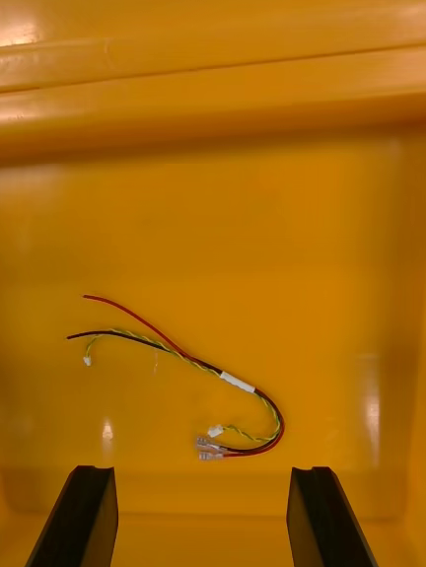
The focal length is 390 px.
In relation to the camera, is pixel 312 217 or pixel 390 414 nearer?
pixel 312 217

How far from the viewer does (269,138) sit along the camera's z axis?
0.209m

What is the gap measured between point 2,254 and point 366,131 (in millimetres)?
223

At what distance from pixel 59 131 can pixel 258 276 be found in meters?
0.130

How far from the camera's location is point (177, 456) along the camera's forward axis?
0.908 ft

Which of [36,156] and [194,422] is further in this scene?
[194,422]

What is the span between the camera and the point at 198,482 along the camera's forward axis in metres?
0.283

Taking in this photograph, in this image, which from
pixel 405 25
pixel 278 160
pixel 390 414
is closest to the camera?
pixel 405 25

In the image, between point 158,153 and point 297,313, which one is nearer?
point 158,153

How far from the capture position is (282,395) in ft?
0.841

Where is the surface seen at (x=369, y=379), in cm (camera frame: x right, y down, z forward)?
(9.9, 6.1, 24.8)

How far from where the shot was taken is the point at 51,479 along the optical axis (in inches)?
11.50

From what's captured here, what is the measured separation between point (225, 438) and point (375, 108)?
0.713 ft

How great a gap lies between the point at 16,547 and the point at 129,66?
32.8 centimetres

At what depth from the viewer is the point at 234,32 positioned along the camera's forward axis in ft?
0.455

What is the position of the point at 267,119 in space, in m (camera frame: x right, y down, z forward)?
(0.024, -0.073, 0.175)

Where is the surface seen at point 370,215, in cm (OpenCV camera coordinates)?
(8.7, -3.8, 21.8)

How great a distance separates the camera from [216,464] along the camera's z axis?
277 millimetres

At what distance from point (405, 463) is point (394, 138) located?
0.212m

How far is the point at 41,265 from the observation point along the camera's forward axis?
0.240 metres

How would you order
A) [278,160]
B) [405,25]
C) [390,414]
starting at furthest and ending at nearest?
[390,414], [278,160], [405,25]

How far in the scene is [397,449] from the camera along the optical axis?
26.3 cm

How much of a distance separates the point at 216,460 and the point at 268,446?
3.9 cm
